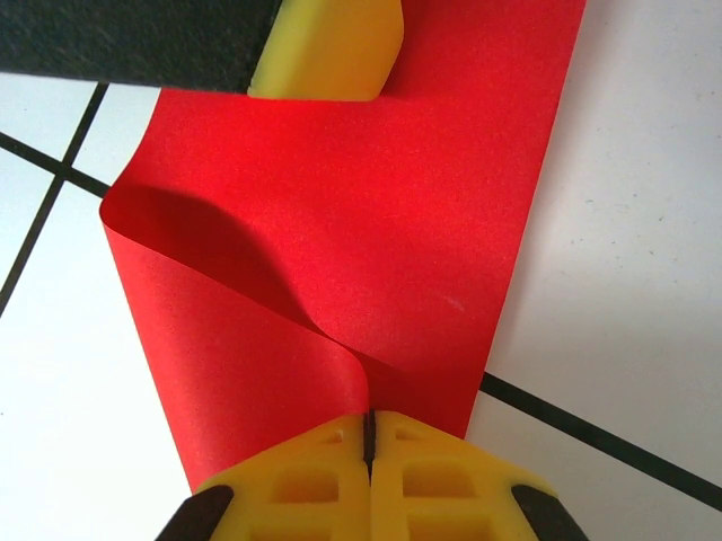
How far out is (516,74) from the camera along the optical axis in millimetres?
92

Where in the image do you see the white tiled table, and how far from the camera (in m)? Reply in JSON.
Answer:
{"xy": [644, 203], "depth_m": 0.088}

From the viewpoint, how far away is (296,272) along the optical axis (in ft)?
0.333

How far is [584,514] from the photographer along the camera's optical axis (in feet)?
0.279

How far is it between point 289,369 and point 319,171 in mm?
45

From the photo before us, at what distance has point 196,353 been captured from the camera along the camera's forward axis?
103mm

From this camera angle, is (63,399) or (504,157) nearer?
(504,157)

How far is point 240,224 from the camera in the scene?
0.105m

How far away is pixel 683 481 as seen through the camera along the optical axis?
8.2 cm

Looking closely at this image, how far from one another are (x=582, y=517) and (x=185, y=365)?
0.089 metres

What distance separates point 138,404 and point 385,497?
0.076 metres

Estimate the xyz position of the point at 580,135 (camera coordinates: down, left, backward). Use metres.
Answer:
(-0.029, -0.046, -0.092)

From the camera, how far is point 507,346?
0.091m

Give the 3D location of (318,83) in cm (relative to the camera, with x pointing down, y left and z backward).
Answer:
(-3.0, 0.6, -6.9)

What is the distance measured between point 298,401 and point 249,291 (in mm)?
27

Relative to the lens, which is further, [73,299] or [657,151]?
[73,299]

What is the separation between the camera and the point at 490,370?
0.092 metres

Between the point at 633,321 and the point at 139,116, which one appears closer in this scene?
the point at 633,321
